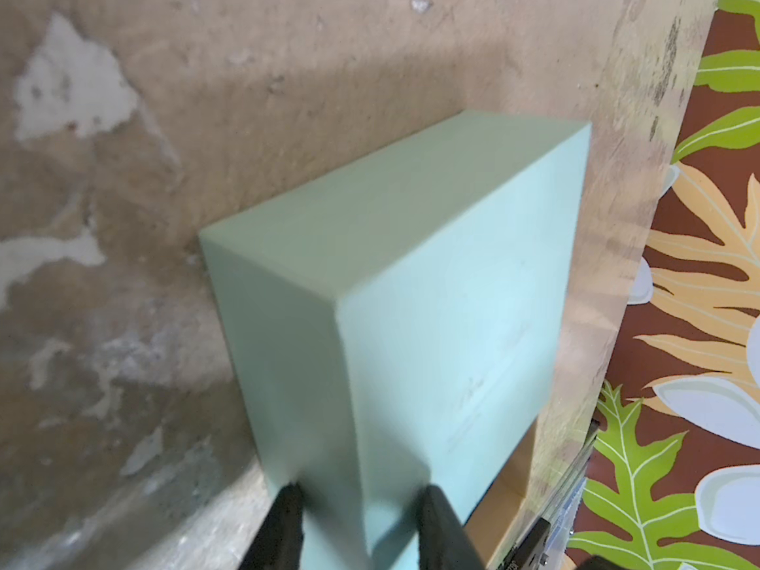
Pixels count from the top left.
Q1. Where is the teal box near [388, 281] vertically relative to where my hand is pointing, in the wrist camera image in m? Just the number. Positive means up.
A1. 0.057

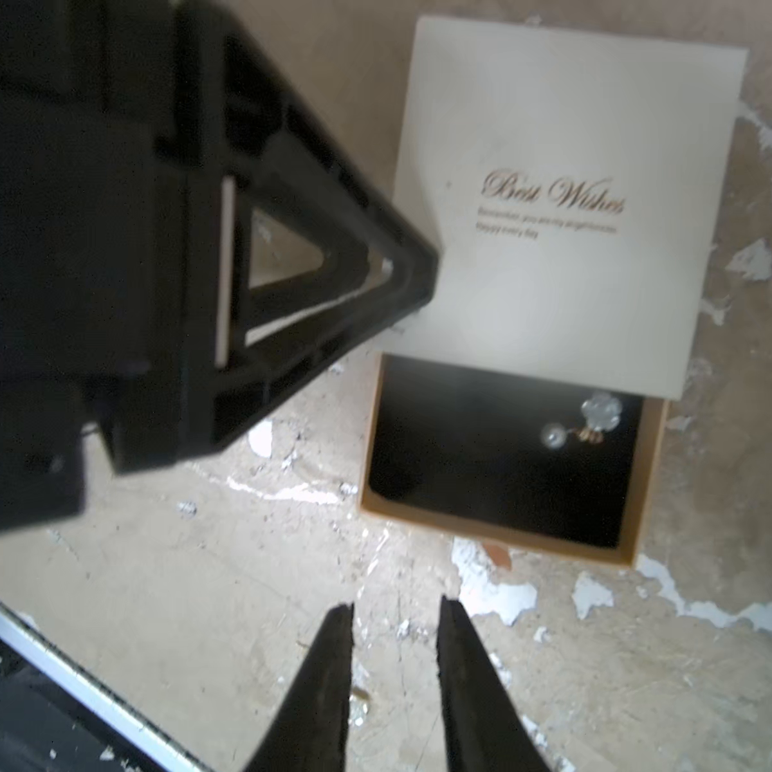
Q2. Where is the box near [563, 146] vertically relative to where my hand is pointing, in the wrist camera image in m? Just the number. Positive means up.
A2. 0.089

